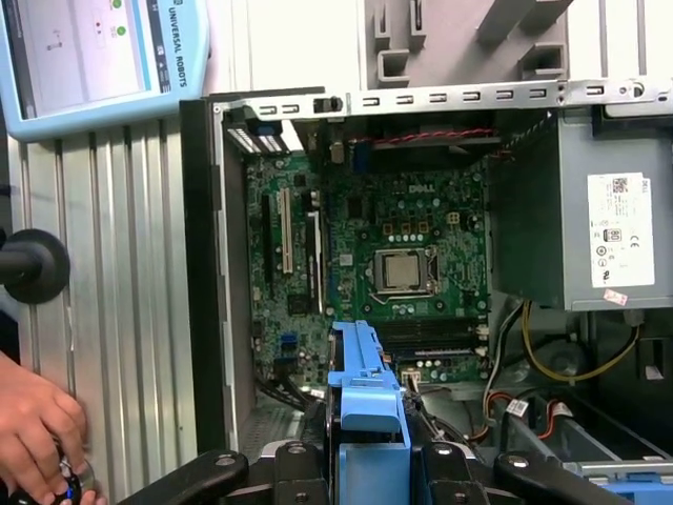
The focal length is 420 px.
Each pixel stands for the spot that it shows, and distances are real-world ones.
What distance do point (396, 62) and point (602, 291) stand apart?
280 mm

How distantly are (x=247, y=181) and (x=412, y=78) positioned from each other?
0.669ft

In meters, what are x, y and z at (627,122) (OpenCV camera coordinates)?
(0.194, -0.090, 0.274)

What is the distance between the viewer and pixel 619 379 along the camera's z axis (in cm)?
38.1

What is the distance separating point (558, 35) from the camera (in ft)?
1.413

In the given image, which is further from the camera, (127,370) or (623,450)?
(127,370)

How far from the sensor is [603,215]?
0.284 m

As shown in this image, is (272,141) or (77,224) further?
(77,224)

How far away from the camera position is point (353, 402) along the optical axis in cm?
12.5

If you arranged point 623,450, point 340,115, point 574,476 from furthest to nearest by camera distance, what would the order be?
point 623,450 > point 340,115 > point 574,476

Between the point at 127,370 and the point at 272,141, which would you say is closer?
the point at 272,141

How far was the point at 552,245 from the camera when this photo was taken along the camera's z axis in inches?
11.85

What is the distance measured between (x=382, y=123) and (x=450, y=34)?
22.5 cm

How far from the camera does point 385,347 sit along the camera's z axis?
423 mm

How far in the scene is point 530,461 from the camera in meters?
0.105

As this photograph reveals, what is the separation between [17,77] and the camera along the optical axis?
42.9 centimetres

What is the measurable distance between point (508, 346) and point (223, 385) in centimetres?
29.9

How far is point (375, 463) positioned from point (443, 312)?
1.071 feet

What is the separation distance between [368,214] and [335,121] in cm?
15.1

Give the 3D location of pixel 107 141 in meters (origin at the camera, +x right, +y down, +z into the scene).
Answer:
(-0.252, -0.127, 0.454)

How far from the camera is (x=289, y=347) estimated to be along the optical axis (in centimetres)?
42.6

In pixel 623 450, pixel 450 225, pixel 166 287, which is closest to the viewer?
pixel 623 450

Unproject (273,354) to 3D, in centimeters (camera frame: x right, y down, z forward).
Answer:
(-6.5, 10.1, 43.2)
